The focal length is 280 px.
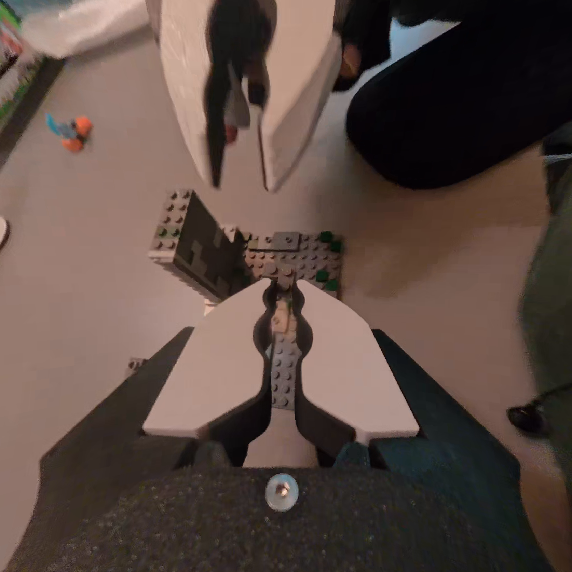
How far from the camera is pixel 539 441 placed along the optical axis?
0.140m

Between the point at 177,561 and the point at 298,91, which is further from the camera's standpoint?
the point at 298,91

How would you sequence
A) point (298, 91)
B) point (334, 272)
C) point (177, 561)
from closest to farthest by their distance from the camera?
point (177, 561) < point (298, 91) < point (334, 272)

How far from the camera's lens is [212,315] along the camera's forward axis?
0.099 m

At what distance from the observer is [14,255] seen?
287 millimetres

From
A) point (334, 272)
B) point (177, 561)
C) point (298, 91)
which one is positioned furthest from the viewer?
point (334, 272)

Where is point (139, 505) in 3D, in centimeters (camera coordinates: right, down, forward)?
(-2.5, 3.8, 4.5)

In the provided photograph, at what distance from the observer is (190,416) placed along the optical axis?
6.4cm

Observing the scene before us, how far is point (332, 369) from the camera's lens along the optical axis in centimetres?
7.8

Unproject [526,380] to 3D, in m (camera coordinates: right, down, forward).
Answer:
(0.136, 0.054, 0.153)

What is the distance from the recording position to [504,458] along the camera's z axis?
13.2 cm

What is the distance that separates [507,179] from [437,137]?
0.193ft

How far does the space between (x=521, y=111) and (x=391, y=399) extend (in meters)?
0.243

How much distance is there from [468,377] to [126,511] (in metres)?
0.178

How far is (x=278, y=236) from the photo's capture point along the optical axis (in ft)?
0.722

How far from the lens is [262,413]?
7.2 centimetres

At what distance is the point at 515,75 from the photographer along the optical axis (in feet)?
0.697

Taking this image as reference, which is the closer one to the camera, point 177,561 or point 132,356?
point 177,561

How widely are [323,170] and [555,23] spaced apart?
201 millimetres

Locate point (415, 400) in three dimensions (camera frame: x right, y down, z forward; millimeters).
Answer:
(33, 30, 69)

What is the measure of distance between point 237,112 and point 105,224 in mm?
198

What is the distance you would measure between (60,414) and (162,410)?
0.211m
